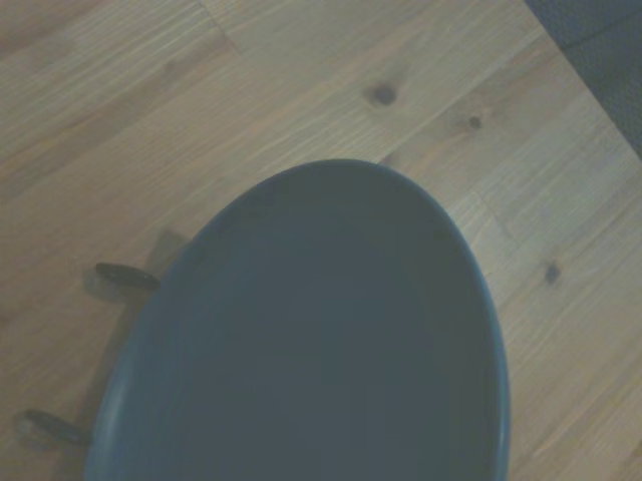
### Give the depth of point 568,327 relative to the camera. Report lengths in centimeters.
Around 37.5 cm.

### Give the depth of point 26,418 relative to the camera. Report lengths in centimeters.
Around 28.3 cm.

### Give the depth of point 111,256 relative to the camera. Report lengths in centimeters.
Around 30.4 cm.

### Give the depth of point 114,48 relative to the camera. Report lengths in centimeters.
Around 32.2 cm.

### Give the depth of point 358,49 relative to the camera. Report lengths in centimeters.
Around 36.2 cm.

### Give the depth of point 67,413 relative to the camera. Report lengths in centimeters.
Around 28.8 cm.

